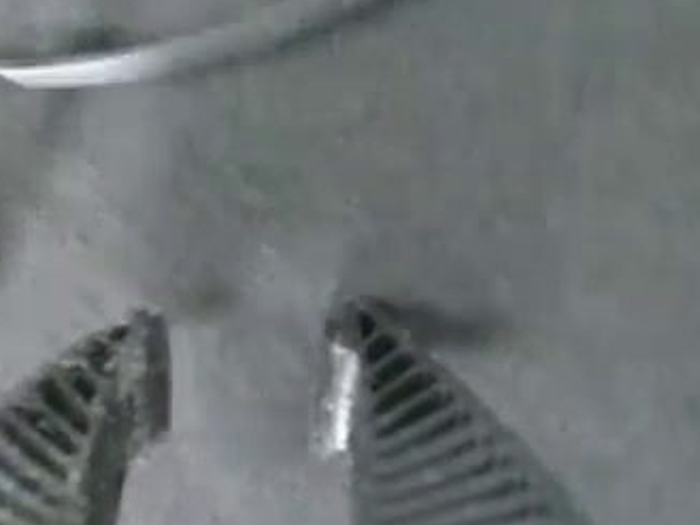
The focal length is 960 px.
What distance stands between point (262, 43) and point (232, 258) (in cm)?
2.7

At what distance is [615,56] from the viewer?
11.5 cm

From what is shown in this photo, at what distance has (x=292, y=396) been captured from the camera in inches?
5.06

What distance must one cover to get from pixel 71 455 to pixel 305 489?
0.150 ft

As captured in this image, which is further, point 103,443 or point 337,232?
point 337,232

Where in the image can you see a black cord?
[262, 37]

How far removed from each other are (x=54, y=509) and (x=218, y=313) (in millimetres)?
42

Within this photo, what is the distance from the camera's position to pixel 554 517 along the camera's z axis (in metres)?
0.093

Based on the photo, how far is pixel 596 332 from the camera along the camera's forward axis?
0.412 ft

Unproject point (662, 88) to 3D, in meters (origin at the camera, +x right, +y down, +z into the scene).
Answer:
(0.036, -0.020, 0.116)

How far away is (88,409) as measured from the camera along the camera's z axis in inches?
3.95

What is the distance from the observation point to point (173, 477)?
0.435 ft

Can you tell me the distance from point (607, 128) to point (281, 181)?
3.9 cm

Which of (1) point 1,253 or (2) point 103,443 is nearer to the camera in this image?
(2) point 103,443

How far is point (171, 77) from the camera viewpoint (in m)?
0.116

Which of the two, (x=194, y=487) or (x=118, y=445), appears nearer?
(x=118, y=445)

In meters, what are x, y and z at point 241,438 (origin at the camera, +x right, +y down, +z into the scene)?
(-0.015, 0.024, 0.131)

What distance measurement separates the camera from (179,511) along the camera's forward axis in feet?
0.440
